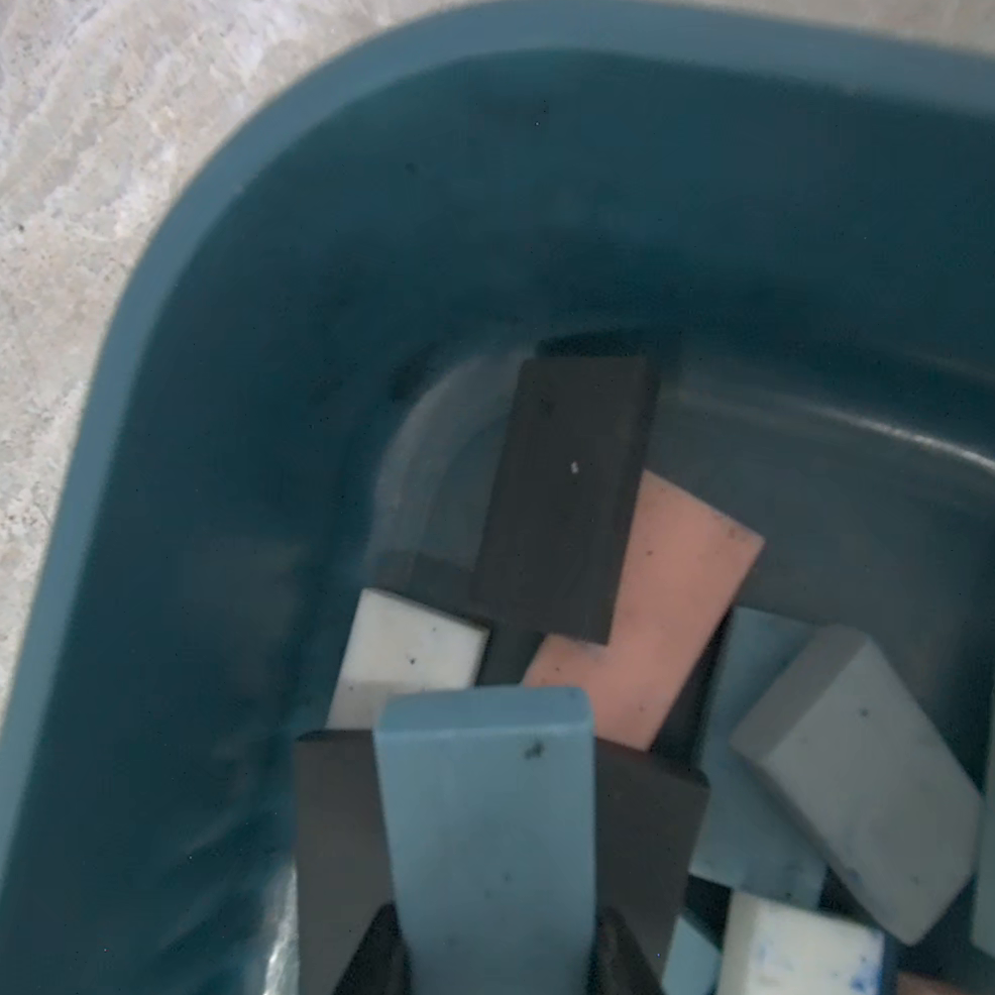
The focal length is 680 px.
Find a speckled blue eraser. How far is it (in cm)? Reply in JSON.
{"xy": [484, 757], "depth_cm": 7.5}
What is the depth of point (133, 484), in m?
0.082
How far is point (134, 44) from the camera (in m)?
0.150
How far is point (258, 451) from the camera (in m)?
0.100
